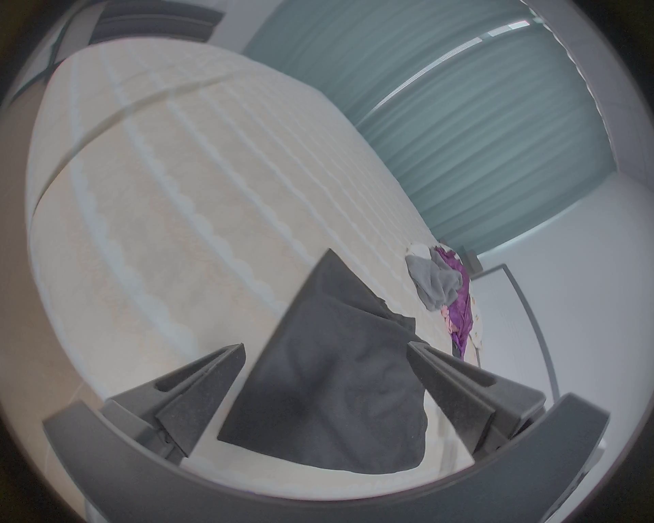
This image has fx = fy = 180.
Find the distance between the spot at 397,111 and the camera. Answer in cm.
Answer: 107.4 centimeters.
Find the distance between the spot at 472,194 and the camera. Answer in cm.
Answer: 119.0 centimeters.
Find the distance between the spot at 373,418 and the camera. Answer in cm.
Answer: 16.0 centimeters.
